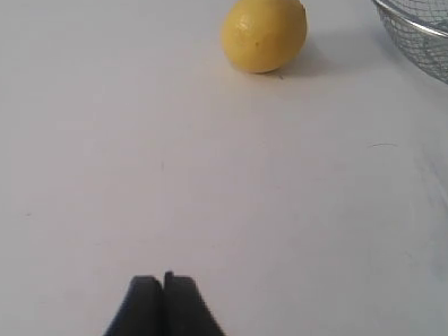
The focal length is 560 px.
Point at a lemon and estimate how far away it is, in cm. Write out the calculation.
Location: (264, 29)
Opposite edges: (221, 30), (307, 30)
Span in the image = 307 − 221 = 86 px
True span ≈ 5.9 cm
Depth = focal length × true span ÷ span in the image = 560 × 5.9 ÷ 86 = 38.4 cm
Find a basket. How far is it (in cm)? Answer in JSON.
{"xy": [382, 1], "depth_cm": 36.4}
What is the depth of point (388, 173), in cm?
32.2
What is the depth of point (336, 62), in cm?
41.3
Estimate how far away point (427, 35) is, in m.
0.34
